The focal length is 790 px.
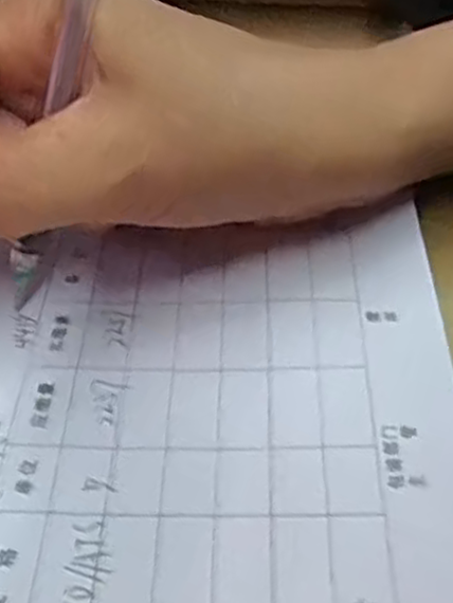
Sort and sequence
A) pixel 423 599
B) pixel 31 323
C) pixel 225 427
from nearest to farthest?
pixel 423 599 < pixel 225 427 < pixel 31 323

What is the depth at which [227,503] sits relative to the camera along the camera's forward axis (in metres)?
0.174

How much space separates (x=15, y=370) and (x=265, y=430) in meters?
0.063

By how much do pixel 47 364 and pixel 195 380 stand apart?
1.45 inches

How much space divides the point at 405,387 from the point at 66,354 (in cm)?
8.3

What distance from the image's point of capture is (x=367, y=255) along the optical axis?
8.54 inches

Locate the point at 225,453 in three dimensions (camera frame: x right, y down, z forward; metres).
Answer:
(0.000, 0.034, 0.181)

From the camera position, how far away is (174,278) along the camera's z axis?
216 mm

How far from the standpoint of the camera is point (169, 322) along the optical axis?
206 millimetres

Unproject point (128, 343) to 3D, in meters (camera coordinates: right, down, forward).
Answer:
(-0.025, 0.010, 0.202)

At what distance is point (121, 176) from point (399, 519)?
0.309 feet

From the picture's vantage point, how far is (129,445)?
0.183 m

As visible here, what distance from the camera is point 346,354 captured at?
0.643 feet

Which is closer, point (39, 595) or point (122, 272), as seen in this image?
point (39, 595)

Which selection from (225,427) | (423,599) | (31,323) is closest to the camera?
(423,599)

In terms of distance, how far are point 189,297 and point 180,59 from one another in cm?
6.4

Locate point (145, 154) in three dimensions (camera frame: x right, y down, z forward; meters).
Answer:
(-0.018, -0.033, 0.174)

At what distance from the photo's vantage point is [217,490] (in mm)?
176

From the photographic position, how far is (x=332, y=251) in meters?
0.220

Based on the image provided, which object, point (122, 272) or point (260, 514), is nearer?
point (260, 514)

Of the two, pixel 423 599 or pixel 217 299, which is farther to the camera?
pixel 217 299

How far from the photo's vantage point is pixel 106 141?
173mm

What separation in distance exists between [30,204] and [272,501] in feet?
0.270
